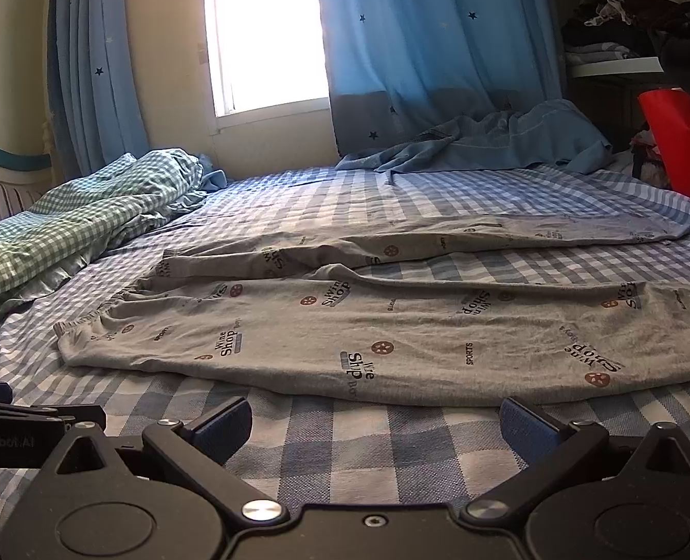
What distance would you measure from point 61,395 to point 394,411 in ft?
0.964

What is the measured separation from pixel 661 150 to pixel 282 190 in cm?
98.1

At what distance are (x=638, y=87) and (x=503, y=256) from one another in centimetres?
130.9

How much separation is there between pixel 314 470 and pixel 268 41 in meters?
1.617

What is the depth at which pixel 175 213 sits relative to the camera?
3.229ft

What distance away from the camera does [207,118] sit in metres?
1.405

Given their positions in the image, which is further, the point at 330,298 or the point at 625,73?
the point at 625,73

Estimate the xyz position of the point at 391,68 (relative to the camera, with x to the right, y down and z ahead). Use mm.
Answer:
(161, -823, 1321)

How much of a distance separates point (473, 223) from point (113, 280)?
1.931 ft

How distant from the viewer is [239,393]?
0.249 m

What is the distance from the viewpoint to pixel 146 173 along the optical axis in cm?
93.2

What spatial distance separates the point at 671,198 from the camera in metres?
0.506

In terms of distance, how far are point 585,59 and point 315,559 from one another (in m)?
1.564

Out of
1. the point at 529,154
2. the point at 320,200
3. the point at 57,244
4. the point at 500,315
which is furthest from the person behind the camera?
the point at 529,154

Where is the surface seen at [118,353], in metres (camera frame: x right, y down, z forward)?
(-0.209, 0.063, 0.303)

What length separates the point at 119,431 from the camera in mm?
220

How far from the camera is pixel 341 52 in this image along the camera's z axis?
1301mm

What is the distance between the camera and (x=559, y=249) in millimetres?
418

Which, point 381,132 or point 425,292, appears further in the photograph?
point 381,132

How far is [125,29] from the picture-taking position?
3.910ft

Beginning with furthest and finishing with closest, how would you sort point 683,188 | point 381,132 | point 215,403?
point 381,132
point 683,188
point 215,403

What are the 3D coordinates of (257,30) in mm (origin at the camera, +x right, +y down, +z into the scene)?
(-380, -1039, 1322)

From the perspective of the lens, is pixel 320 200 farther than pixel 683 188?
Yes
